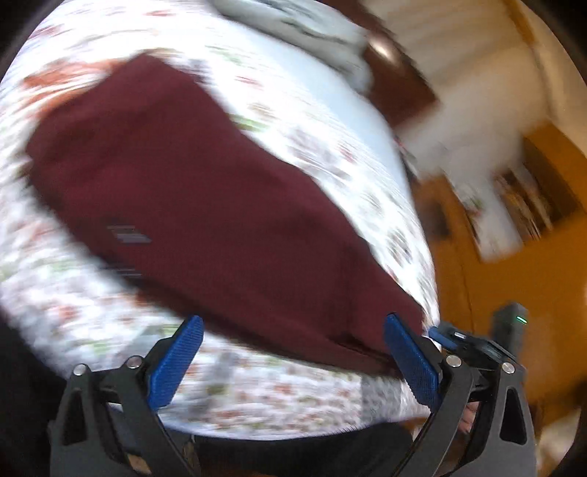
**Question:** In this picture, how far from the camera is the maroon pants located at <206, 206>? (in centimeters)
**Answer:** Roughly 16.5cm from the viewpoint.

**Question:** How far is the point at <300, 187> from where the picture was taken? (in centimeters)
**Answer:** I'd estimate 24.2cm.

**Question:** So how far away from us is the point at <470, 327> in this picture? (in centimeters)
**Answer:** Somewhere near 114.7cm.

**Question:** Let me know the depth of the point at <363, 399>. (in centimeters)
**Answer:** Somewhere near 25.3cm.

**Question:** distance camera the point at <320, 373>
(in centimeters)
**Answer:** Looks like 21.9cm.

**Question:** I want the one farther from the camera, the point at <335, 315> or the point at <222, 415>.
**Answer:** Looks like the point at <335, 315>.

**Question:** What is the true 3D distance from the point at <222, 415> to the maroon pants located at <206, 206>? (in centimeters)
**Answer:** Roughly 17.2cm.

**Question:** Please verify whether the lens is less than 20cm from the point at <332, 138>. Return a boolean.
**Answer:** False

